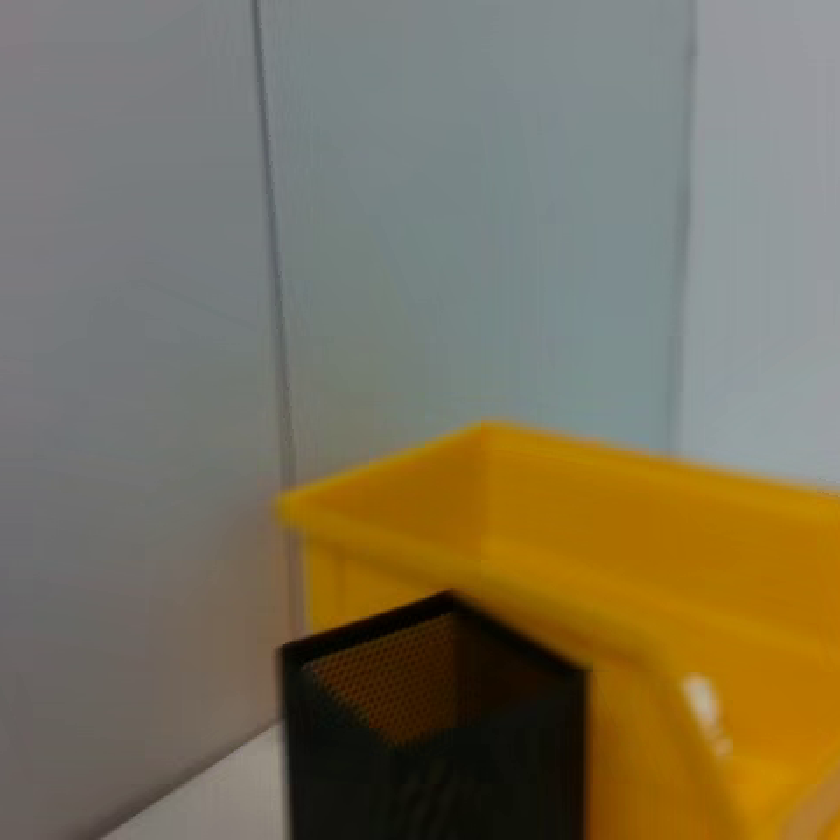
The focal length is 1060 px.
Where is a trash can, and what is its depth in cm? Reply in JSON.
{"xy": [448, 762], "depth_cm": 30.2}
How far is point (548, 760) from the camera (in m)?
0.323
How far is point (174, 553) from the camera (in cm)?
44.2
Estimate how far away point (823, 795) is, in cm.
35.7
